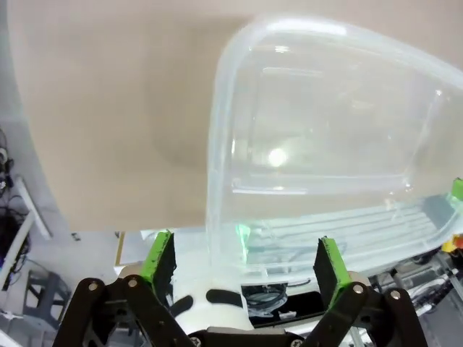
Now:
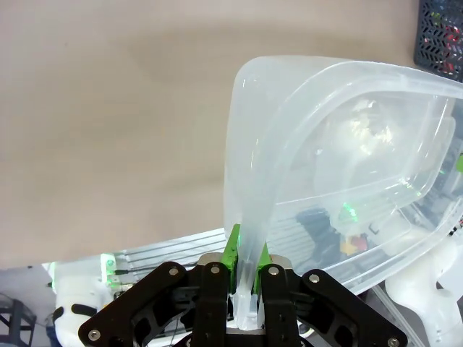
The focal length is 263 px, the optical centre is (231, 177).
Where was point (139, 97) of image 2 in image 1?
[414, 21]
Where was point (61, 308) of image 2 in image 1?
[189, 297]
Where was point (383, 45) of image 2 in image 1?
out of view
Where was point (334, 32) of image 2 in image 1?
out of view
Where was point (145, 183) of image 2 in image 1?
[387, 124]
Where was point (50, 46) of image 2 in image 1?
out of view
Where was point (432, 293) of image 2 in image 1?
out of view
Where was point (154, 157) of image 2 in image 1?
[406, 94]
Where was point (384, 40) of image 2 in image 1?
out of view
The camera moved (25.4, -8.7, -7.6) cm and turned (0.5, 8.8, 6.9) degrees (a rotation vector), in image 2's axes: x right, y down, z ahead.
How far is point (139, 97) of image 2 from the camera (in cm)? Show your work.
In image 1: (414, 21)
Lens distortion: too large to triangulate
Estimated depth ≈ 29.6 cm
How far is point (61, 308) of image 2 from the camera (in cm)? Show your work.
In image 1: (189, 297)
Lens distortion: too large to triangulate
Estimated depth ≈ 40.5 cm
